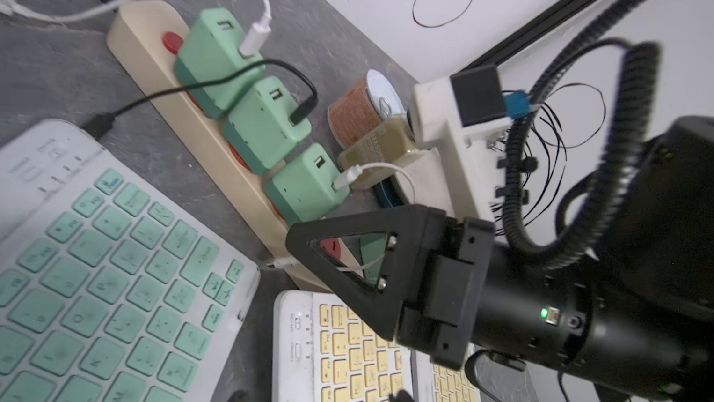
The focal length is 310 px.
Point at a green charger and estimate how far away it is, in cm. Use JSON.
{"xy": [264, 136], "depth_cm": 19.6}
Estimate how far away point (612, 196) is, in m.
0.109
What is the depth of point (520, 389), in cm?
51.4
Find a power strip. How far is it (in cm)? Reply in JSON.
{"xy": [145, 18], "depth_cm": 20.2}
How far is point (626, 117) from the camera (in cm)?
10.4
